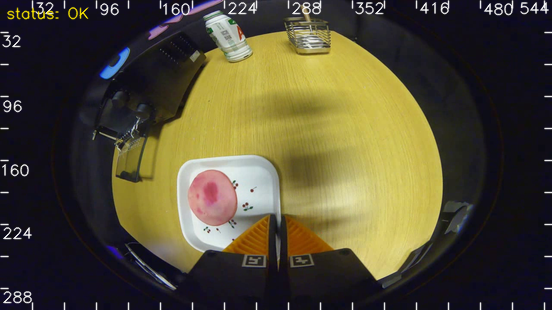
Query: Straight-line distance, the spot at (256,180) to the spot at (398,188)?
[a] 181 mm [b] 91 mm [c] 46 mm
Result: a
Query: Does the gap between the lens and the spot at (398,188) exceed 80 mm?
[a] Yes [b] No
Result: a
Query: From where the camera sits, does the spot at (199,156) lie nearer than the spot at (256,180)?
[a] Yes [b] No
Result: b
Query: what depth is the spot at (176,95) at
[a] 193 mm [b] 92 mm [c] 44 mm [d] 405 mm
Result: a
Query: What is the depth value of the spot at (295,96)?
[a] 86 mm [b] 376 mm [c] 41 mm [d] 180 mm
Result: d
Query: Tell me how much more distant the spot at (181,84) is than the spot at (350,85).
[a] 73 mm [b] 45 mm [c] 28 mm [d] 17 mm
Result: c
